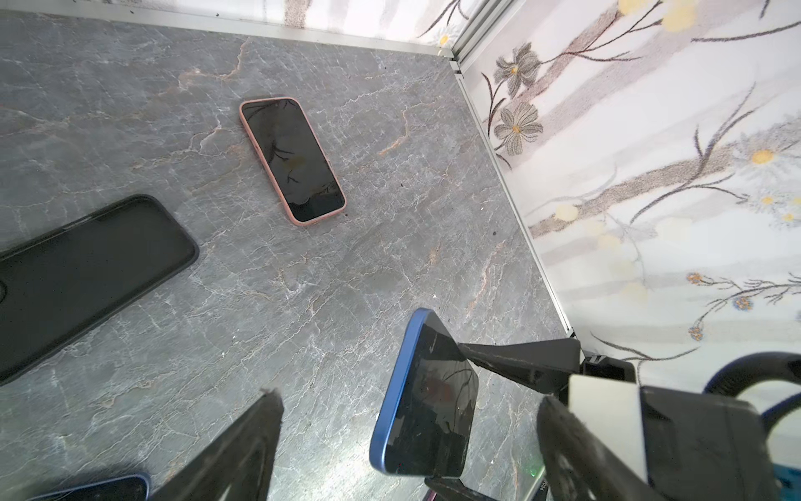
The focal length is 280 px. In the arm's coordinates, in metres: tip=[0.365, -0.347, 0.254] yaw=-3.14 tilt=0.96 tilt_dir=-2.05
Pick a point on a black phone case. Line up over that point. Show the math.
Black phone case: pixel (87, 277)
Spot straight below the gripper: (275, 375)
Gap right in the picture ≈ -0.151 m
Gap up in the picture ≈ 0.074 m
Picture right, in the arm's axes = (cos(yaw), sin(yaw)) = (cos(-3.14), sin(-3.14)) = (-1.000, -0.002)
Picture up, in the arm's axes = (-sin(yaw), cos(yaw)) = (0.002, -1.000)
Move = gap right × picture right + gap up × picture up = -0.151 × (-1.000, -0.002) + 0.074 × (0.002, -1.000) = (0.151, -0.074) m
Target = tip + move = (0.365, -0.347) + (0.151, -0.074) = (0.516, -0.421) m
Distance to move = √(0.151² + (-0.074)²) = 0.168 m
Lined up before the move (within 0.02 m)? 0.168 ≥ 0.02, so no
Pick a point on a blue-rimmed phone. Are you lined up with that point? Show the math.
Blue-rimmed phone: pixel (421, 433)
Spot straight below the gripper: (275, 375)
Gap right in the picture ≈ 0.037 m
Gap up in the picture ≈ -0.019 m
Picture right, in the arm's axes = (cos(yaw), sin(yaw)) = (cos(-3.14), sin(-3.14)) = (-1.000, -0.002)
Picture up, in the arm's axes = (-sin(yaw), cos(yaw)) = (0.002, -1.000)
Move = gap right × picture right + gap up × picture up = 0.037 × (-1.000, -0.002) + (-0.019) × (0.002, -1.000) = (-0.037, 0.019) m
Target = tip + move = (0.365, -0.347) + (-0.037, 0.019) = (0.328, -0.328) m
Distance to move = √((-0.037)² + 0.019²) = 0.042 m
Lined up (within 0.02 m)? 0.042 ≥ 0.02, so no
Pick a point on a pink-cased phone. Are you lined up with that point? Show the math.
Pink-cased phone: pixel (301, 223)
Spot straight below the gripper: (275, 375)
Gap right in the picture ≈ 0.005 m
Gap up in the picture ≈ 0.155 m
Picture right, in the arm's axes = (cos(yaw), sin(yaw)) = (cos(-3.14), sin(-3.14)) = (-1.000, -0.002)
Picture up, in the arm's axes = (-sin(yaw), cos(yaw)) = (0.002, -1.000)
Move = gap right × picture right + gap up × picture up = 0.005 × (-1.000, -0.002) + 0.155 × (0.002, -1.000) = (-0.005, -0.155) m
Target = tip + move = (0.365, -0.347) + (-0.005, -0.155) = (0.360, -0.502) m
Distance to move = √((-0.005)² + (-0.155)²) = 0.155 m
Lined up (within 0.02 m)? 0.155 ≥ 0.02, so no
